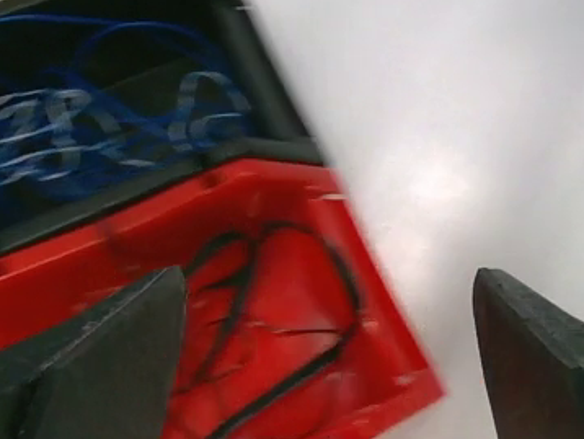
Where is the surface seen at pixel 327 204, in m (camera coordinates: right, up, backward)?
(0.016, 0.007, -0.291)

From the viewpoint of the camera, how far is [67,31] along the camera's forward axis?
317 mm

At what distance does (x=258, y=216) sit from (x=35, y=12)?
138 millimetres

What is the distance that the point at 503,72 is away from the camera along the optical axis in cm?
35.8

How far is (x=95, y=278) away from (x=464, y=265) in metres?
0.177

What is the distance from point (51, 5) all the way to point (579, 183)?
0.279 metres

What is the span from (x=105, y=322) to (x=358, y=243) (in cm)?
18.7

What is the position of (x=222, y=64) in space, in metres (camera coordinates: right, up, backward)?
(-0.036, 0.082, -0.339)

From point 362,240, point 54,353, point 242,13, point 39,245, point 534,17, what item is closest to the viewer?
point 54,353

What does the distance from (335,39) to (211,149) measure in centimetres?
14.3

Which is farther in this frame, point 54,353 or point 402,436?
point 402,436

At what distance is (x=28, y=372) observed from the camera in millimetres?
89

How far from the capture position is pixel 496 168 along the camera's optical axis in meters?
0.339

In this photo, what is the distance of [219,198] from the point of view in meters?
0.267

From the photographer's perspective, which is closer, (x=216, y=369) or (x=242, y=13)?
(x=216, y=369)

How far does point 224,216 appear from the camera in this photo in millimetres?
282

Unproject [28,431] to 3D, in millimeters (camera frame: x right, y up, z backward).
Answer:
(-33, -27, -84)

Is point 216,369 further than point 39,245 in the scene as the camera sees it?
Yes

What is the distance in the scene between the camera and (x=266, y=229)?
311mm

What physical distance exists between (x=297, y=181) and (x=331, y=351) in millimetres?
81

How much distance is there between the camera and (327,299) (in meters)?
0.310

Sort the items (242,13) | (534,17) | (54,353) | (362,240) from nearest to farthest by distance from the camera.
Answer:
(54,353) → (362,240) → (242,13) → (534,17)

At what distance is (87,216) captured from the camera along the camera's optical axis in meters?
0.260
